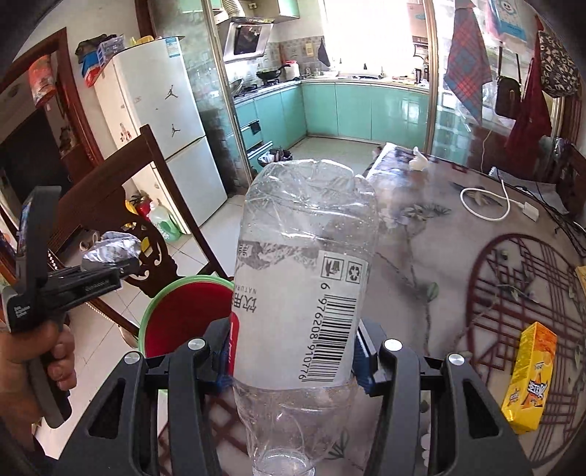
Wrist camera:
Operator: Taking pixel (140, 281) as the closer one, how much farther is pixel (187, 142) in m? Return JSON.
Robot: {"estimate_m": 0.82}
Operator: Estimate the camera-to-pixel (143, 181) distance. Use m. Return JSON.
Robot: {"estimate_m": 1.38}
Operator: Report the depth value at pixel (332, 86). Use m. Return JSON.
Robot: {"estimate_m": 2.04}
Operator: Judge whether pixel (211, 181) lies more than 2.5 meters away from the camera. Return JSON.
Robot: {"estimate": false}
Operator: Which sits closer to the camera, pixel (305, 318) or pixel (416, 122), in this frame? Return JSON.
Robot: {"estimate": "pixel (305, 318)"}
